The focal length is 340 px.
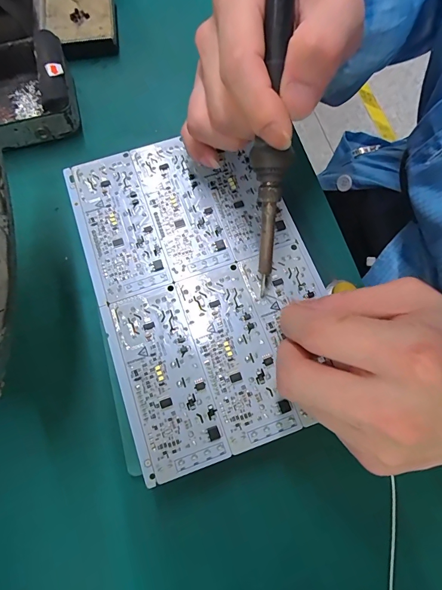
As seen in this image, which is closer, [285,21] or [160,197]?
[285,21]

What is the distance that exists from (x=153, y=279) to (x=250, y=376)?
0.084 metres

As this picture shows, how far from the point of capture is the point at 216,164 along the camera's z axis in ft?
0.691

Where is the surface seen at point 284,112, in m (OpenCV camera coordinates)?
(0.029, -0.084, 0.156)

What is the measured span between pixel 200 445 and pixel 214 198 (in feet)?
0.509

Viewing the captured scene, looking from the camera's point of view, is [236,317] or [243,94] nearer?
[243,94]

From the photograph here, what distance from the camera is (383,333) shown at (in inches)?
5.42

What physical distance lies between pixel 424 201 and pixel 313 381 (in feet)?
0.756

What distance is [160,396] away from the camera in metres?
0.193

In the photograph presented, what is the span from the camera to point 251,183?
235 mm

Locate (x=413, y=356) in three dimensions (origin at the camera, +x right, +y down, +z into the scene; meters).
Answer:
(0.070, 0.022, 0.127)

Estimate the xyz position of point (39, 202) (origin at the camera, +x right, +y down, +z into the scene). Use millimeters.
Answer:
(-138, -70, 252)

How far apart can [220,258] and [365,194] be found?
0.286 metres

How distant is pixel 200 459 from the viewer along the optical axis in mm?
184

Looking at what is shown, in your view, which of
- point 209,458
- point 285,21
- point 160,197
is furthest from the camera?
point 160,197

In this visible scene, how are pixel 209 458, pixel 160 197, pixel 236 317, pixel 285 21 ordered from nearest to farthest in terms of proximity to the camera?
pixel 285 21 → pixel 209 458 → pixel 236 317 → pixel 160 197

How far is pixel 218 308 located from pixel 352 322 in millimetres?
86

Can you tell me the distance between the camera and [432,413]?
129mm

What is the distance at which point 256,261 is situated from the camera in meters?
0.220

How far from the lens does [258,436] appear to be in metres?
0.189

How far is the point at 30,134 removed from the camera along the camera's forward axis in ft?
0.843

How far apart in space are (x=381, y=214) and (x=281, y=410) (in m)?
0.303
